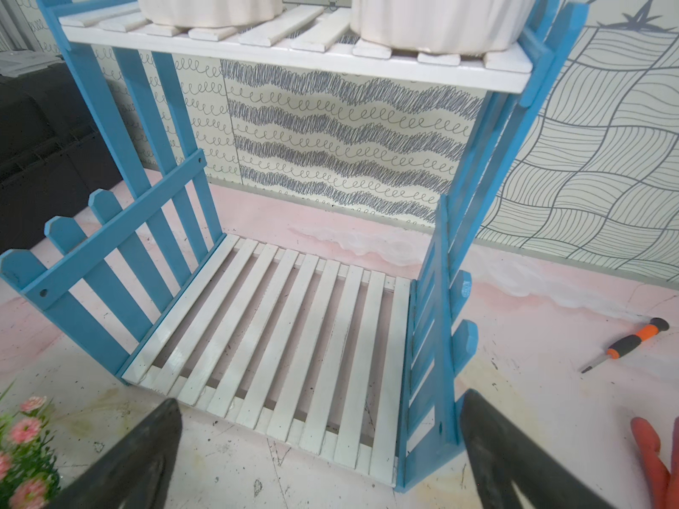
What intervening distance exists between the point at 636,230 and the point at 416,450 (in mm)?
452

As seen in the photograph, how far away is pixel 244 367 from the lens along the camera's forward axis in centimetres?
28.6

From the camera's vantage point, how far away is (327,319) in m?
0.34

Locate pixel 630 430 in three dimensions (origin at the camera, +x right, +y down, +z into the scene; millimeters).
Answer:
(284, 161, 308)

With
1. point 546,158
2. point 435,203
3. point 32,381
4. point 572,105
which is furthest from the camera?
point 435,203

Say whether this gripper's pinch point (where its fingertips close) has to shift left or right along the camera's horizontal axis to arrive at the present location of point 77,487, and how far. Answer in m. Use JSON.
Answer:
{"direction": "left", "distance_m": 0.050}

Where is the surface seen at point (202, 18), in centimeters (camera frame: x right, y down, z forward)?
(-7.5, -12.0, 14.7)

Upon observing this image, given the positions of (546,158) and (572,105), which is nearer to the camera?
(572,105)

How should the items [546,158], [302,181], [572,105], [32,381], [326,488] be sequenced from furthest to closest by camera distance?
[302,181], [546,158], [572,105], [32,381], [326,488]

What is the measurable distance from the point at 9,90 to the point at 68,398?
1.214 feet

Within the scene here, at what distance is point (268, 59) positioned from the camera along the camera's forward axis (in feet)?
0.49

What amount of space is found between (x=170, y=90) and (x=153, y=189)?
92mm

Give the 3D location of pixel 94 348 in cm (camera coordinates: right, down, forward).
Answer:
(-22.3, 8.0, 24.2)

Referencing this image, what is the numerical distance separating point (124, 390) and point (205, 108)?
1.348ft

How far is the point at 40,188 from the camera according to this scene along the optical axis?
371mm

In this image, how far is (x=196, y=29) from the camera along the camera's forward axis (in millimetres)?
150

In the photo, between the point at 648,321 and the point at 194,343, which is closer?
the point at 194,343

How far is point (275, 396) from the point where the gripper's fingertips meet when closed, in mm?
212

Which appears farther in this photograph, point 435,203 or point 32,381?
point 435,203

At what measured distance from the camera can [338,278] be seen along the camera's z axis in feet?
1.26

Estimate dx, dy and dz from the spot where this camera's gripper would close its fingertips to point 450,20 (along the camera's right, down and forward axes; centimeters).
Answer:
(5.5, -14.4, 3.1)

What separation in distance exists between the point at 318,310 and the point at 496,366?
0.21m

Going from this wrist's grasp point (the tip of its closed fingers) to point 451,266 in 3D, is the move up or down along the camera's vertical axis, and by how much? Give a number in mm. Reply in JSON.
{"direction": "up", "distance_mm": 41}

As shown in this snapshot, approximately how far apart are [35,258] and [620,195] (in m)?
0.63

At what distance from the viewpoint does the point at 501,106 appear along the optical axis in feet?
0.61

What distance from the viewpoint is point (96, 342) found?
0.24 m

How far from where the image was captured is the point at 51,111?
1.190 feet
